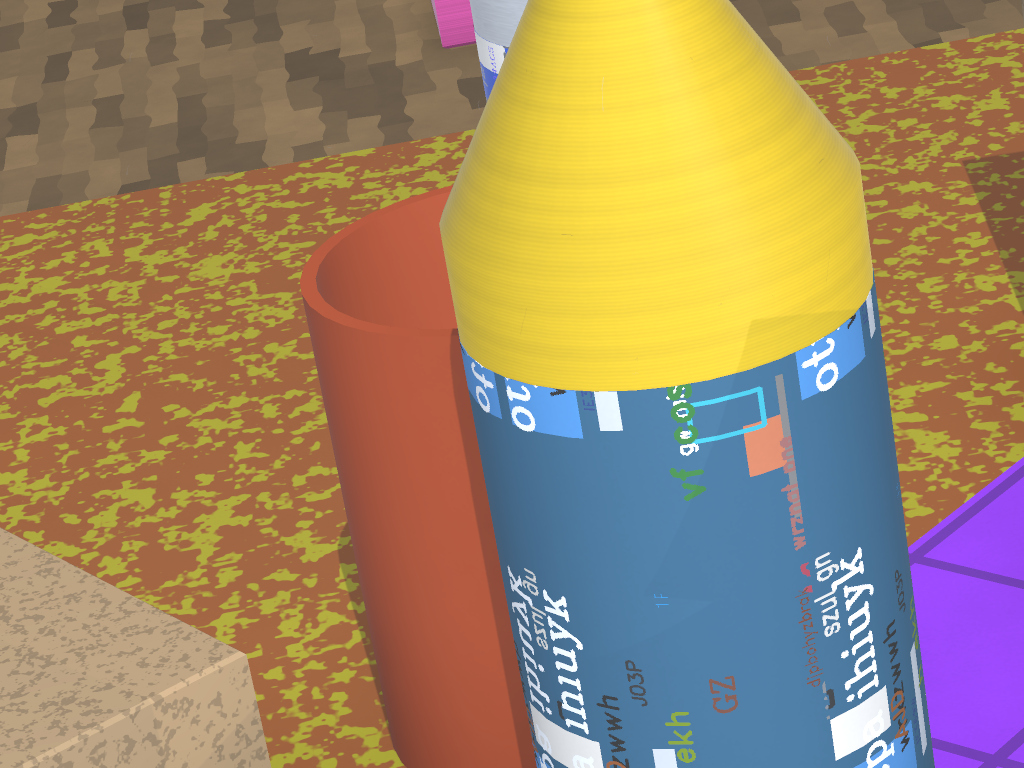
From pixel 1003,719, how far is pixel 595,378 in mm? A rough figure will do.
149 mm.

Taking pixel 503,367 as the reference, how far behind it is pixel 52,349 in depth in mm? A rough figure will do.
334 mm.

Could you figure out which of pixel 445,709 and pixel 595,378 is farther away?
Pixel 445,709.

